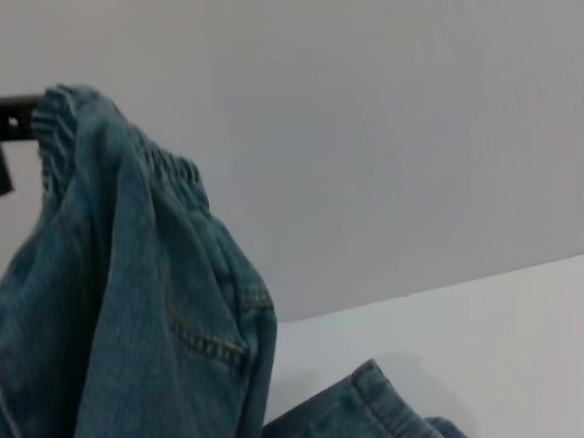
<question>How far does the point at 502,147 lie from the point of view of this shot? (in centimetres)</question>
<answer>Maybe 43.6 centimetres.</answer>
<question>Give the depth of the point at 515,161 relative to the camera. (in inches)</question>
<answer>17.2 inches from the camera.</answer>
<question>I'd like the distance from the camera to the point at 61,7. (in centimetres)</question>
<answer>51.4 centimetres, roughly.</answer>
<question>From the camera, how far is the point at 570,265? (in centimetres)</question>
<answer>Estimated at 45.3 centimetres.</answer>
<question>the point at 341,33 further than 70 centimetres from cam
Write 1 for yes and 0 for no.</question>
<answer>0</answer>
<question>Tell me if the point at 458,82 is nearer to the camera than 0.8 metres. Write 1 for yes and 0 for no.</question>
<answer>1</answer>
